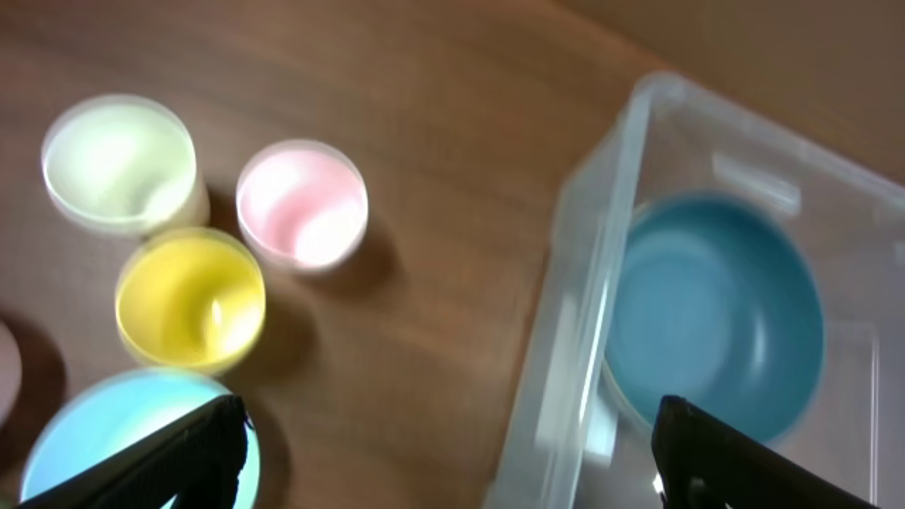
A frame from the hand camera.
[request] Tell me, which is farther from the gripper's fingertips: the pink cup at [303, 192] or the pale blue bowl at [714, 341]?
a) the pink cup
b) the pale blue bowl
[reply] b)
[request] Out of the container at [123, 183] and the yellow cup at [190, 289], which is closer to where the gripper's fingertips are?
a) the yellow cup
b) the container
[reply] a)
